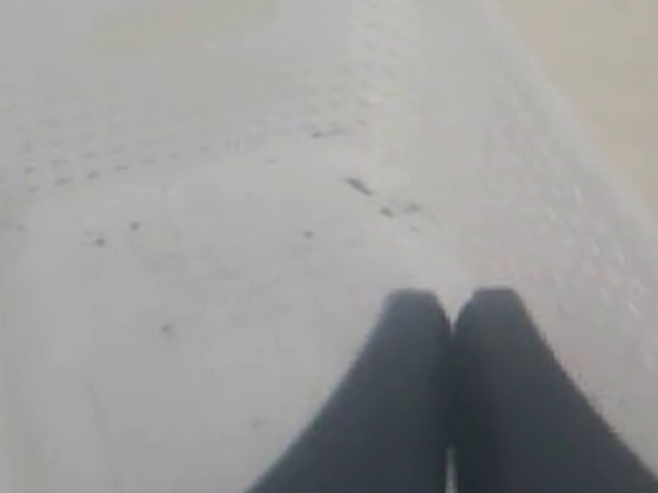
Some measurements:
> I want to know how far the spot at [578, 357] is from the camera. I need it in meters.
The spot at [578, 357] sits about 0.337 m away.
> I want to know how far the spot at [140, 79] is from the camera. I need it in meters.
The spot at [140, 79] sits about 0.386 m away.
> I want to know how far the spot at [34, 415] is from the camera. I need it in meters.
The spot at [34, 415] sits about 0.355 m away.
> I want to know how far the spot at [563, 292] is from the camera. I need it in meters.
The spot at [563, 292] sits about 0.340 m away.
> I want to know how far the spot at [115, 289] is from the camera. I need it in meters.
The spot at [115, 289] sits about 0.384 m away.
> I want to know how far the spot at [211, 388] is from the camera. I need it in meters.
The spot at [211, 388] sits about 0.361 m away.
